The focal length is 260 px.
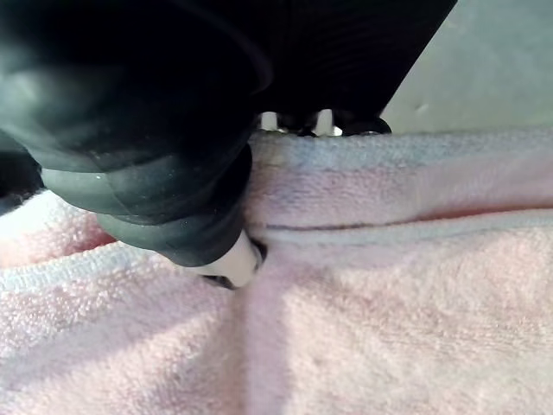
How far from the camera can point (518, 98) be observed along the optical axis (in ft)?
0.63

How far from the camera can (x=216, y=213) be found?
0.211 feet

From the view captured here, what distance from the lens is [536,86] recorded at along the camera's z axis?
19.1 cm

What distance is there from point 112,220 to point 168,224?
0.01 metres

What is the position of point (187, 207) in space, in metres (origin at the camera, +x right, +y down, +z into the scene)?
(-0.019, -0.003, 0.061)

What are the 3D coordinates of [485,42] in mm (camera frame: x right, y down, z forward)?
(146, -119, 173)

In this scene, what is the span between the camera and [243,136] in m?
0.06

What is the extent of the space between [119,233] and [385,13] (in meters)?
0.08

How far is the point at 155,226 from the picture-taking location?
0.06 m

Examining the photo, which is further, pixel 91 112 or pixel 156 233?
pixel 156 233

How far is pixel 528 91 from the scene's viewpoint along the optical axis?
0.628ft

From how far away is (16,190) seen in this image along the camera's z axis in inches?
4.24

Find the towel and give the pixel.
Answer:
(389, 303)

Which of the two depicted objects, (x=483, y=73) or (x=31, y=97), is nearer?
(x=31, y=97)

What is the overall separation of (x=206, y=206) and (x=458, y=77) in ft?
0.68

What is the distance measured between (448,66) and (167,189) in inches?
8.17

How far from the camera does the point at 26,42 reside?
0.107 feet

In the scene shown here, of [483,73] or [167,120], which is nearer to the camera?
[167,120]
